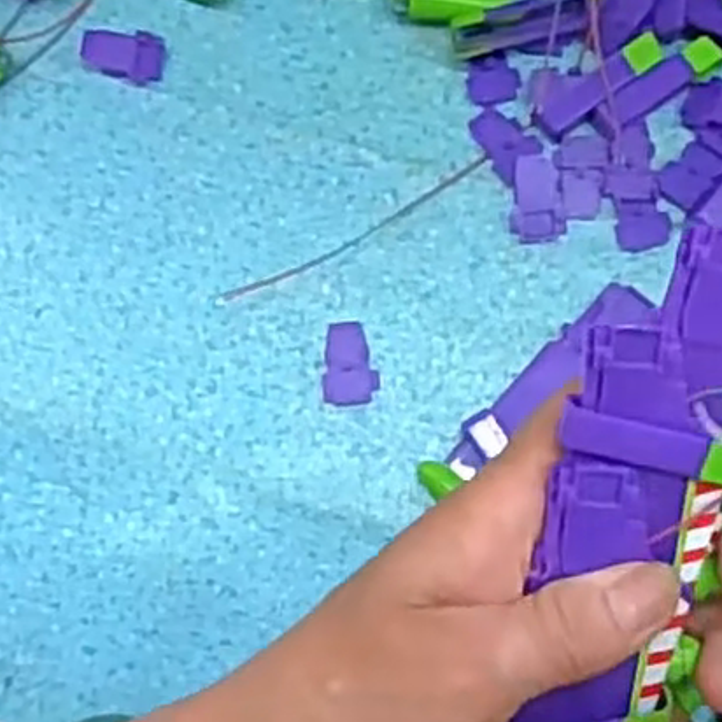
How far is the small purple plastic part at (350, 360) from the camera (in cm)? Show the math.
Opposite edges: (350, 322), (350, 407)
Real size: about 2.7 cm
Size in the image = 407 - 322 = 85 px
Focal length: about 1180 px
Distance from the camera = focal length * real size / size in the image = 1180 * 2.7 / 85 = 37.5 cm
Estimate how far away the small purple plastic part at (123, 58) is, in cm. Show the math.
Opposite edges: (79, 56), (167, 59)
Real size: about 2.9 cm
Size in the image = sqrt((167 - 79)^2 + (59 - 56)^2) = 88 px
Distance from the camera = focal length * real size / size in the image = 1180 * 2.9 / 88 = 38.9 cm
